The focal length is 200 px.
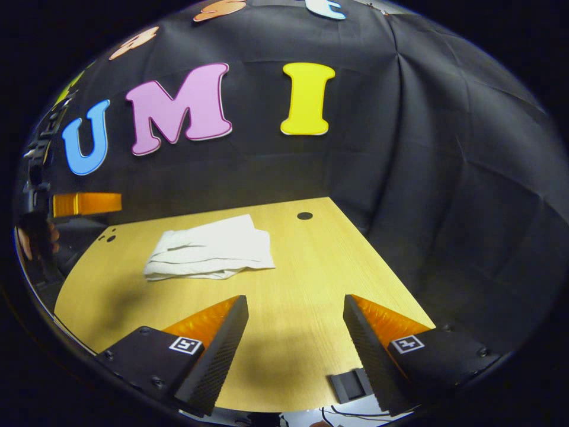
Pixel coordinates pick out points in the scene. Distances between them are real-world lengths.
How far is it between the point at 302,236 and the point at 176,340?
0.50 m

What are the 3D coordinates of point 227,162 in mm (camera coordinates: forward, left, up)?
(614, 197, 201)

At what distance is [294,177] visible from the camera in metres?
0.71

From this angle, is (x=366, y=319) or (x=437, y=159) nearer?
(x=366, y=319)

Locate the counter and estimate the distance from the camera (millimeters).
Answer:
(294,284), 383 millimeters

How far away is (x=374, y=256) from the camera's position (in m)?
0.44

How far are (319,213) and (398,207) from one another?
12.55 inches

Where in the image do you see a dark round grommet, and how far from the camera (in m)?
(305, 216), 0.662 m

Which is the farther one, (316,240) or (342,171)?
(342,171)

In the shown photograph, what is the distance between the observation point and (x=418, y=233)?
59.5cm

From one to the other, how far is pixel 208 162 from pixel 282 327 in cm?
59.3

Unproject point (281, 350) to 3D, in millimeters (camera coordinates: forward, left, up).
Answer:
(234, 10, -255)

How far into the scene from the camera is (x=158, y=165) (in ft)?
1.81

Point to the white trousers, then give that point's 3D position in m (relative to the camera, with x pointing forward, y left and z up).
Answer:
(210,249), at (0.461, 0.193, -0.105)

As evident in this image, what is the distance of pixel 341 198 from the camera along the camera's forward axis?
791 millimetres

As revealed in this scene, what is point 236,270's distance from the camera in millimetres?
431

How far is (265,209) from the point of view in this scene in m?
0.73

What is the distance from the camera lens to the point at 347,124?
587 millimetres

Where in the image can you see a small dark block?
[350, 384]

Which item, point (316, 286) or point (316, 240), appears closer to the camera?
point (316, 286)

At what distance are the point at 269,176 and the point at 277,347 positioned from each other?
1.976 ft
